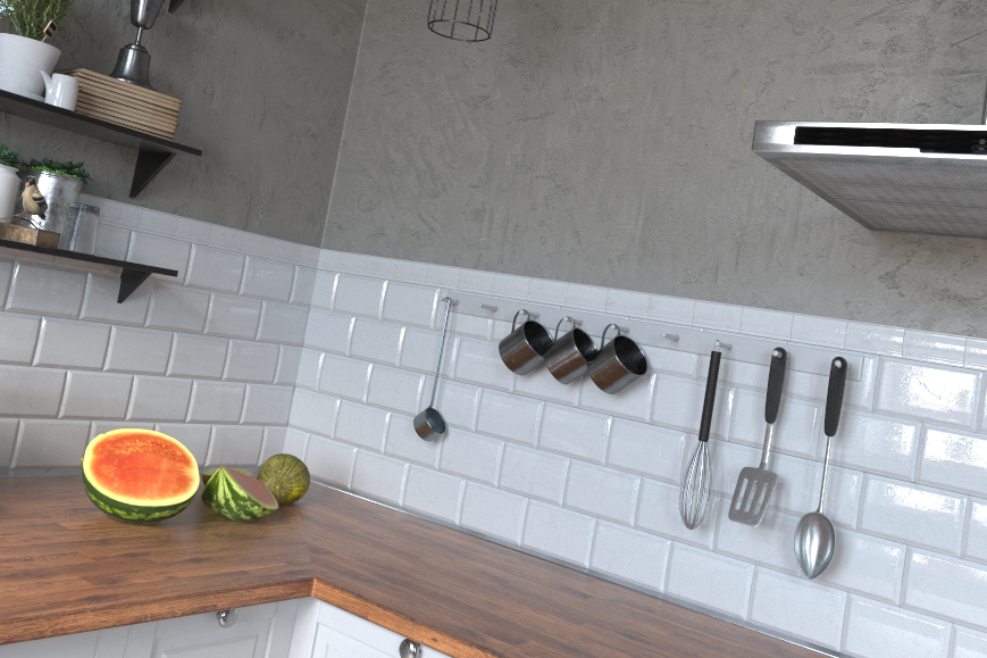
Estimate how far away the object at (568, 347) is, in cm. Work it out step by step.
Edges: (582, 330), (555, 378)
Real size ≈ 13.2 cm
Size in pixels = √((582 - 555)² + (378 - 330)²) = 55 px
Focal length ≈ 1010 px
Distance from the camera = focal length × real size / size in pixels = 1010 × 13.2 / 55 = 242.4 cm
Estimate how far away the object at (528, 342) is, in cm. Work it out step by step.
Edges: (538, 322), (511, 371)
Real size ≈ 13.8 cm
Size in pixels = √((538 - 511)² + (371 - 322)²) = 56 px
Distance from the camera = focal length × real size / size in pixels = 1010 × 13.8 / 56 = 248.9 cm
